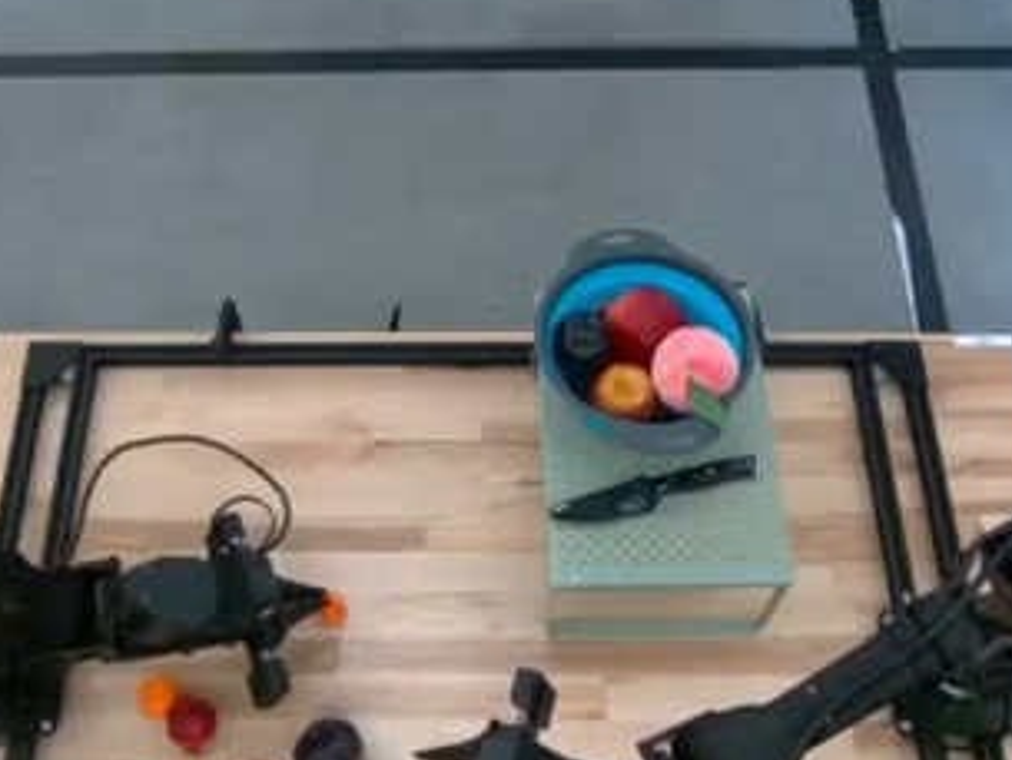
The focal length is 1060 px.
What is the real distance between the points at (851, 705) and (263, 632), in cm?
50.9
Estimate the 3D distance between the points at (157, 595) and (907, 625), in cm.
55.2
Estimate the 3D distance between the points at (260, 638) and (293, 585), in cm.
6.9
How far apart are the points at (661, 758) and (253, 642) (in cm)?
40.8
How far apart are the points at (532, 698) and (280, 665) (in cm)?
25.3
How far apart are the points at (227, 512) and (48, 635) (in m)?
0.203
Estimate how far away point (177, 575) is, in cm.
85.7
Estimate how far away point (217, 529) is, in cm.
98.7
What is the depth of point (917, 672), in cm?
65.7
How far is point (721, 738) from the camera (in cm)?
72.7
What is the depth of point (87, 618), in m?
0.887
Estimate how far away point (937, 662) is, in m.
0.651
